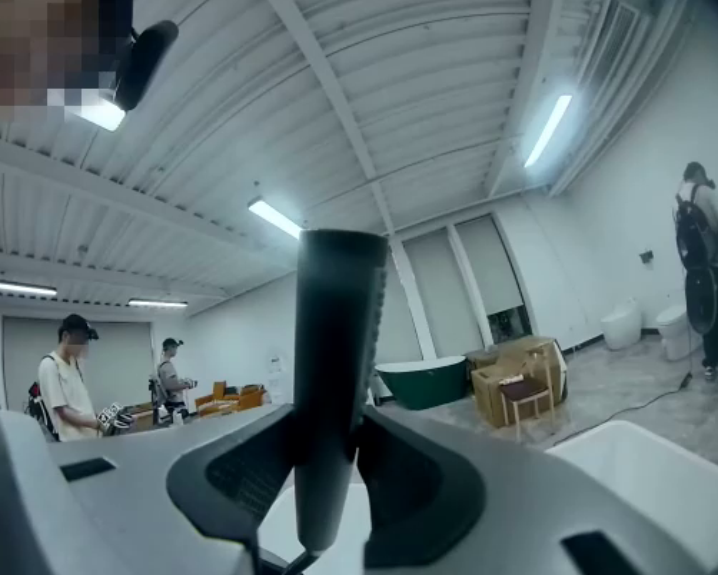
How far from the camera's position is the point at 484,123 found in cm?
201.3

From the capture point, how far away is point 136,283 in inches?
104.85

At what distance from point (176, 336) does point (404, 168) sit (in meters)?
6.650

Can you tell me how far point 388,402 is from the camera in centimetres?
340.8

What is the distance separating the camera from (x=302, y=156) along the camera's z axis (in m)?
1.946

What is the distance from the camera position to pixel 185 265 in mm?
3052

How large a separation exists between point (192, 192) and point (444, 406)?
402.4cm

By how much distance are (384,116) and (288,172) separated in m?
1.102

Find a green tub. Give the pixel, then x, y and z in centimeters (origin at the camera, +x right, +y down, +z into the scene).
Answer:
[425,381], at (92.8, 125.9, 278.0)

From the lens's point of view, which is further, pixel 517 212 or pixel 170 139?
pixel 517 212

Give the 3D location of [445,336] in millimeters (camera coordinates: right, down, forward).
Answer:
(1481, 820, 3561)

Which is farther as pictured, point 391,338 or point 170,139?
point 391,338

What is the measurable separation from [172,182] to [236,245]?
1.279 m

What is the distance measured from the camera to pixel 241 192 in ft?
6.861

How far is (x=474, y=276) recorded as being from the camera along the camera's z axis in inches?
137.14

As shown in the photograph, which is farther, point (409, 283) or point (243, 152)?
point (409, 283)

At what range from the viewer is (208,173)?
1677mm

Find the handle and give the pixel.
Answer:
(333,369)

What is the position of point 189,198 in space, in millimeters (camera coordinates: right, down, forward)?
(-1777, -999, 1835)
